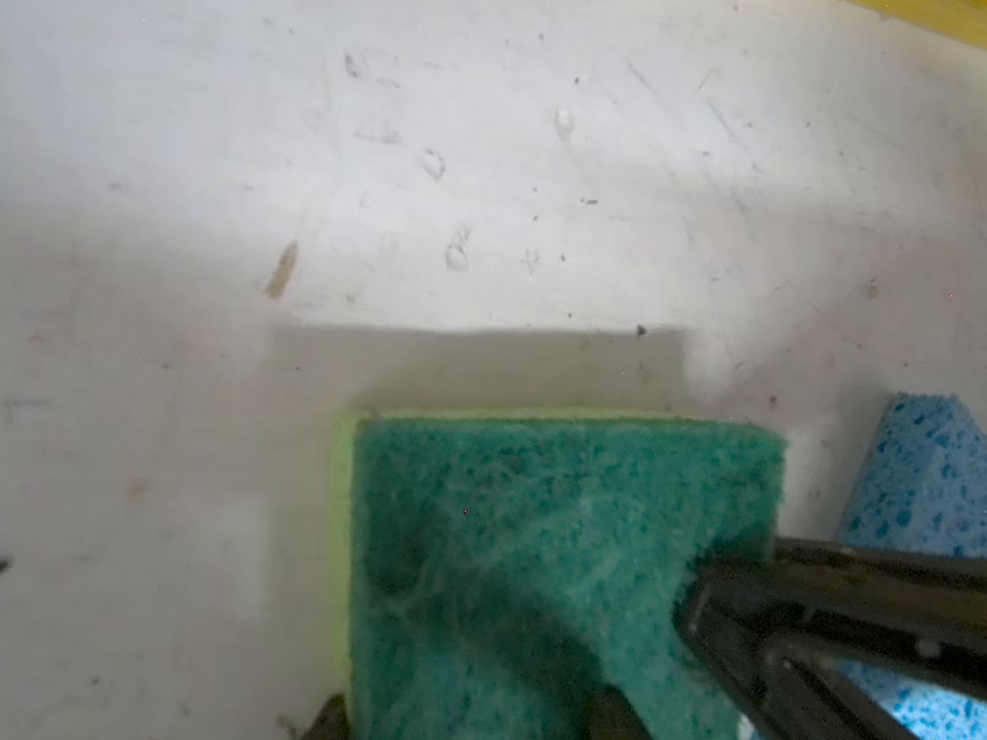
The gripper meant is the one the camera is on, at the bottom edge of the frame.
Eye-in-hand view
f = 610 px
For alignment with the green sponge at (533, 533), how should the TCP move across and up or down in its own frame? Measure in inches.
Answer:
right by 0.4 in; up by 1.1 in
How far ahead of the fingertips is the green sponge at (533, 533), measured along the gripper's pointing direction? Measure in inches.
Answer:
about 0.3 in
